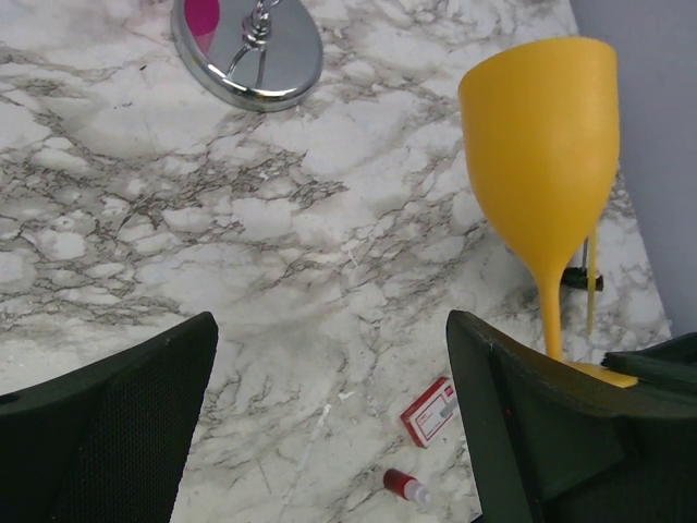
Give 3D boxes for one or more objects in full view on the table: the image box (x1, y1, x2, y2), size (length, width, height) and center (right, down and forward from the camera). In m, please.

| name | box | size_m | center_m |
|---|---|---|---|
| small red bottle | [383, 469, 431, 506] | [0.019, 0.011, 0.056] | [0.051, 0.205, 0.386] |

